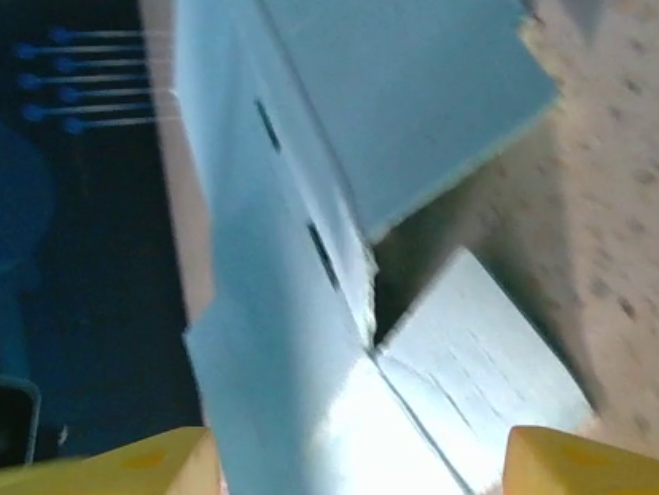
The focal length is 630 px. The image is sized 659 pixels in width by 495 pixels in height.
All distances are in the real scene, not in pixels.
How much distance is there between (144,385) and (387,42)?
25.57 inches

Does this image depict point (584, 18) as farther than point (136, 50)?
No

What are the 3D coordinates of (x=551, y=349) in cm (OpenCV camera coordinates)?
(3.7, 1.7, 10.2)

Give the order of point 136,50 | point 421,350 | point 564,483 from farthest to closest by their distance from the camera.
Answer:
1. point 136,50
2. point 421,350
3. point 564,483

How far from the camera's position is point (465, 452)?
12.9 cm

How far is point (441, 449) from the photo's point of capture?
136 mm

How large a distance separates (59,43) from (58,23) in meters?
0.03

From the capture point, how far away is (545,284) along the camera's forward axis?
0.338 ft

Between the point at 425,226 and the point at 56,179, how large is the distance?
0.65m

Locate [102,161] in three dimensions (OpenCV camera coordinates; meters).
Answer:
(-0.259, -0.099, 0.718)

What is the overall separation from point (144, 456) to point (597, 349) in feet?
0.22

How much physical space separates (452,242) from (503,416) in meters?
0.04

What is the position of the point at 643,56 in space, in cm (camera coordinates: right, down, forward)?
(4.0, -2.5, 7.7)

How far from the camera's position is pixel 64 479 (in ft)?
0.25

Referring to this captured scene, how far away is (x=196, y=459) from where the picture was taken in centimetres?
8.5

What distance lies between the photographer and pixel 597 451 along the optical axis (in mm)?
79

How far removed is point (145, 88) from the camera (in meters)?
0.74

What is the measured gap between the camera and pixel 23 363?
0.66 meters

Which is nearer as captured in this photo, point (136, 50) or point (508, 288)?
point (508, 288)

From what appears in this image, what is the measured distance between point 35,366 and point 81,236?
146 mm

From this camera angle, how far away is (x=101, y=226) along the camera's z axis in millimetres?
708

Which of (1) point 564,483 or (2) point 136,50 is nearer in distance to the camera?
(1) point 564,483

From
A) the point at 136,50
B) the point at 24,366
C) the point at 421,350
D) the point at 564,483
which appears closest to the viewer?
the point at 564,483
